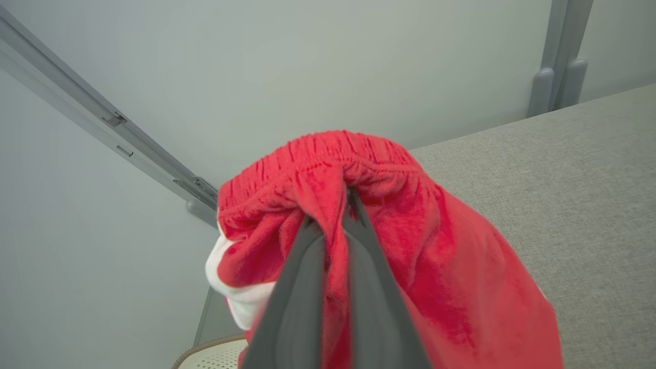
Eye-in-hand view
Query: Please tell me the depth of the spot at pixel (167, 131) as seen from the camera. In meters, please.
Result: 0.659 m.
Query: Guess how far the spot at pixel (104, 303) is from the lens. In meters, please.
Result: It's 0.465 m away.
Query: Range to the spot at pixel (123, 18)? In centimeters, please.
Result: That's 45.6 cm.
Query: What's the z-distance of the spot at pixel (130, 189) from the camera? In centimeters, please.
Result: That's 57.4 cm.
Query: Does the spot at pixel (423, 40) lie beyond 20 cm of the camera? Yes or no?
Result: yes
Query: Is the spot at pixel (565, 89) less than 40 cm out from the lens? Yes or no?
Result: no
